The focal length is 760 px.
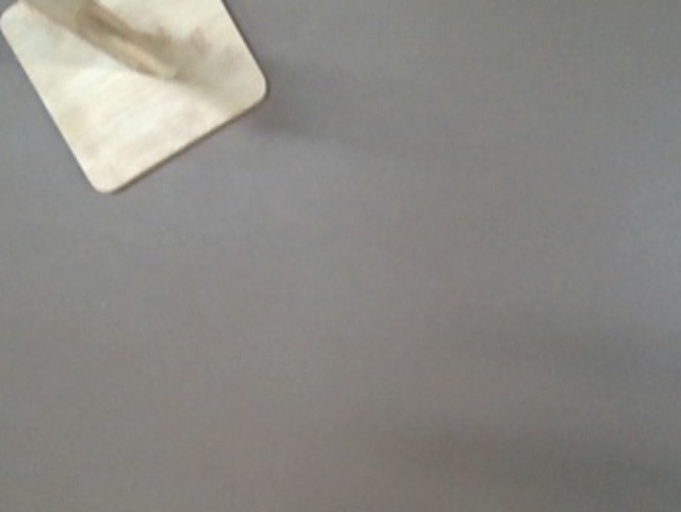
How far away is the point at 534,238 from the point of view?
0.60 m

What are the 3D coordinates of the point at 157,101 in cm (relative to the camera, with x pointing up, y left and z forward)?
(12.0, 14.3, 60.7)

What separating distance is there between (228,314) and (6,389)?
0.666ft

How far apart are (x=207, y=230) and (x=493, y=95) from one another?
0.25 meters

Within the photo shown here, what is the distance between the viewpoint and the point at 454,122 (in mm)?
605

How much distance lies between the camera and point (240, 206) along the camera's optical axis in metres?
0.61

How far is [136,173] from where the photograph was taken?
61.0 cm

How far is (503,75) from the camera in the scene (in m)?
0.60

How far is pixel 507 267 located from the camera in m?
0.61

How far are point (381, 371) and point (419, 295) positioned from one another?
0.225 ft

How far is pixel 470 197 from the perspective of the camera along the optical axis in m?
0.61

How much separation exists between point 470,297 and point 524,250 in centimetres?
5.6

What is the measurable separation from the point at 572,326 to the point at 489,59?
21.6cm

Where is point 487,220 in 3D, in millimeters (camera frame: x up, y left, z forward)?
(26, -115, 606)

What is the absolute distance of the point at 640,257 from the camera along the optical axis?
1.970 ft

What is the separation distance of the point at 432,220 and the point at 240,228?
0.501 feet

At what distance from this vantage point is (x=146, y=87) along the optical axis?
0.61 m

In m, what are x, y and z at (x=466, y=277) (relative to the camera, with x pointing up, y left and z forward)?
(-0.018, -0.099, 0.607)
